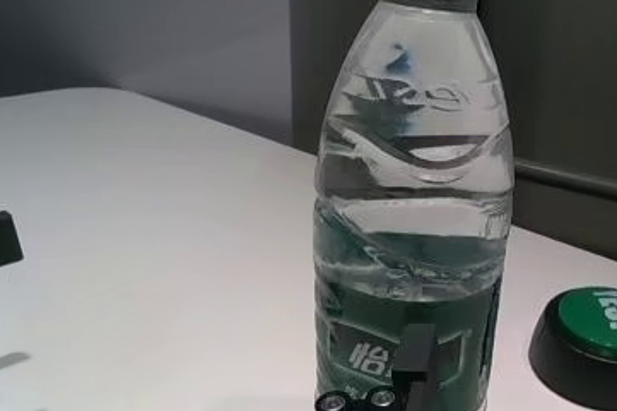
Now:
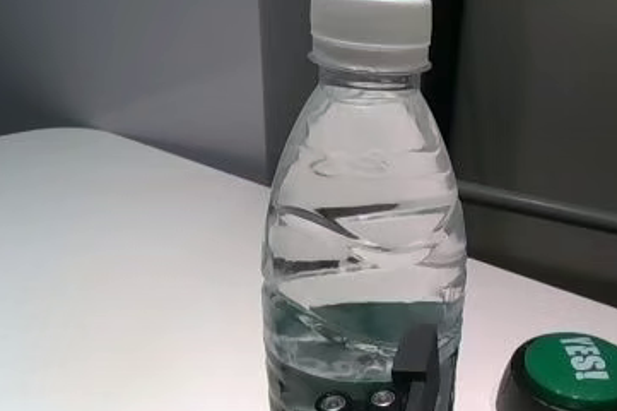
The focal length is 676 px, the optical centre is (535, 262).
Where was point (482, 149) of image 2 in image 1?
hidden
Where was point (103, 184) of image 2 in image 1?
[132, 142]
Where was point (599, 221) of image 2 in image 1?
out of view
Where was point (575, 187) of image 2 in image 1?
[596, 155]
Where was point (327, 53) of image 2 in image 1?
out of view
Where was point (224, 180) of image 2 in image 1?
[251, 140]
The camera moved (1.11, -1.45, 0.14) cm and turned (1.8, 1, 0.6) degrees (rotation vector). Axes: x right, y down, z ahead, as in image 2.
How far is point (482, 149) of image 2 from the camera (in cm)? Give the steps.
Same point in image 1: hidden, so can't triangulate
Depth by eye: about 95.3 cm
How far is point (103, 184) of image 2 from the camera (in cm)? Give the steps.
Same point in image 1: (132, 142)
Lens distortion: small
Corrected for the turn = (132, 142) rotated by (-1.8, -1, -0.6) degrees = (117, 167)
Disparity in y = 167 - 184 = -17 px
Pixels from centre = 167 - 262 = -95 px
Depth = (focal length * move down - pixels from centre * move ahead) / disparity = (676 * (-1.45) - (-95) * 0.14) / (-17) = (-980.2 - (-13.3)) / (-17) = -966.9 / (-17) = 56.9 cm
